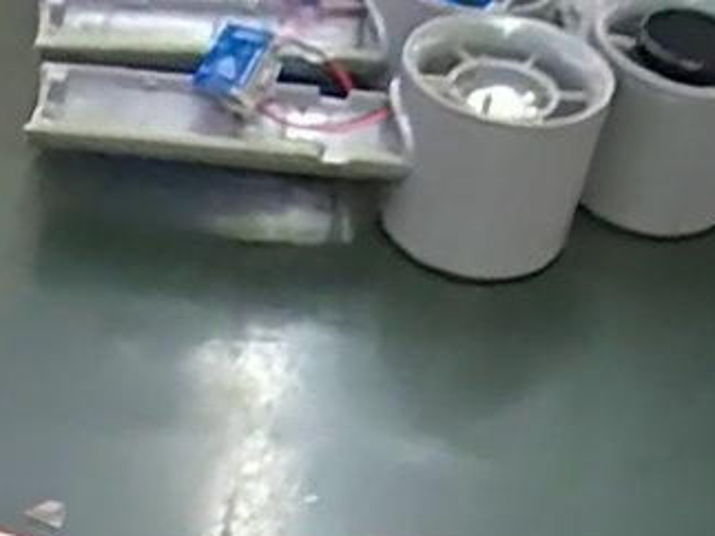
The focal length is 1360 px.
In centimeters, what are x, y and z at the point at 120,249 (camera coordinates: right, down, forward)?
(-7.1, -0.6, 40.6)

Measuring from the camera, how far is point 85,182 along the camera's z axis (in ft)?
1.40

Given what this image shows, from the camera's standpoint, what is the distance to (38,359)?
0.36 meters

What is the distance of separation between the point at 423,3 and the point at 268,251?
0.281 feet

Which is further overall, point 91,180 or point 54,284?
point 91,180

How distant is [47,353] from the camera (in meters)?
0.36

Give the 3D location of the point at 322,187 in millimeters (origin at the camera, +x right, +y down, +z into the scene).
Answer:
(-11, -24, 403)

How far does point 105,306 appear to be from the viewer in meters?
0.38

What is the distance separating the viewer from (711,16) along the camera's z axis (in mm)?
407

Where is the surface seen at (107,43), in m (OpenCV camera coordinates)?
(-0.078, -0.070, 0.419)

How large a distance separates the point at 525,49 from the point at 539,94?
0.01m

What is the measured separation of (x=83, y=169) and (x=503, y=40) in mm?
137

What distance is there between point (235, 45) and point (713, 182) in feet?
0.48

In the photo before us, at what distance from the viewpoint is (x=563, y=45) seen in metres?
0.39

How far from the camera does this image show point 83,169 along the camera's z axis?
0.43m

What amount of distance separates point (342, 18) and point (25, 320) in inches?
5.70

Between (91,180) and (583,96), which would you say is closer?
(583,96)

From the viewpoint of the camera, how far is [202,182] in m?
0.41

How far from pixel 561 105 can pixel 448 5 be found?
0.05m

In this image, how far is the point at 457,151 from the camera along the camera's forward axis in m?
0.37
